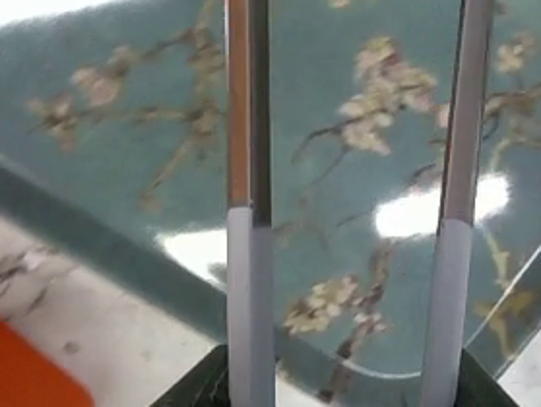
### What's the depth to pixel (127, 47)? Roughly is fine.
264 mm.

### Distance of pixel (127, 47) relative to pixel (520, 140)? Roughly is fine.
138 mm.

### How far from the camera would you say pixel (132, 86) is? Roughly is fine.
267 mm.

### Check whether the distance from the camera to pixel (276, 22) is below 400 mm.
Yes.

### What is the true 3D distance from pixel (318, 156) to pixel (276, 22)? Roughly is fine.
47 mm.

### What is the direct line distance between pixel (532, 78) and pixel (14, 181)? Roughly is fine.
182 mm.

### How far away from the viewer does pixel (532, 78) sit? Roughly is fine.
256 mm.

